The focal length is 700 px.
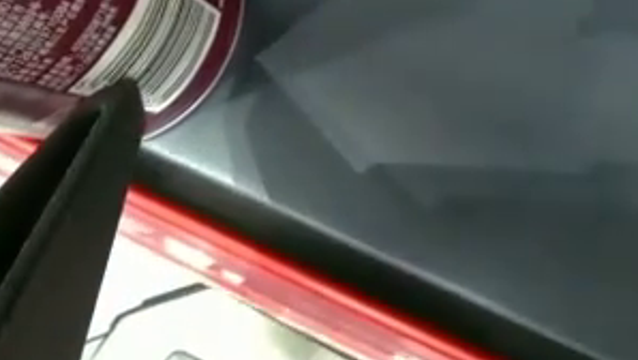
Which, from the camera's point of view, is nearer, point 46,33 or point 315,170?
point 46,33

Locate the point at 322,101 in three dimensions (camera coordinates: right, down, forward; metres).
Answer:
(0.001, -0.017, 0.152)

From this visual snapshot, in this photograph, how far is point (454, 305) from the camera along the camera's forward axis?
0.15 m

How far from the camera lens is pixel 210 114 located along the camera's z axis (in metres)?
0.16

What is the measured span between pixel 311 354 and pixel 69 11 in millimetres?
847

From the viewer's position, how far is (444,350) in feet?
0.49

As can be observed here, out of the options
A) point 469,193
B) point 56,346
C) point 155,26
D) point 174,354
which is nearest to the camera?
point 56,346

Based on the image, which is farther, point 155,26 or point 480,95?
point 480,95

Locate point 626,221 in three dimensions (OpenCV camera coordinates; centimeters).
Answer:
(6.2, 0.8, 13.9)

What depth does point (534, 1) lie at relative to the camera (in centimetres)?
14.4

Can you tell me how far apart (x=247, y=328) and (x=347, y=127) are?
0.81 metres

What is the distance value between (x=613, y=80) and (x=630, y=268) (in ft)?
0.12

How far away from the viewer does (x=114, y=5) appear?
11.0 cm

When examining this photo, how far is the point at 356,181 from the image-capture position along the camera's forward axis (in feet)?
0.49

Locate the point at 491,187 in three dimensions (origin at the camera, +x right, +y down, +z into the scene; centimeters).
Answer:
(3.6, 0.1, 14.4)

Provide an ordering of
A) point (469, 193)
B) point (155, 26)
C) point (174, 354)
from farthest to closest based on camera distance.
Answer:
point (174, 354), point (469, 193), point (155, 26)

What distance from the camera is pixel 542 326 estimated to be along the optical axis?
0.14m

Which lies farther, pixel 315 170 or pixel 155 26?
pixel 315 170

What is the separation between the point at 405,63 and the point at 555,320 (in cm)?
6.1

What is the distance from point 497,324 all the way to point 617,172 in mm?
39

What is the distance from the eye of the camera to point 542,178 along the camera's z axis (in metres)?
0.14

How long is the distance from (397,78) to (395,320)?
52mm

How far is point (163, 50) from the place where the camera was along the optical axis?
0.424 feet
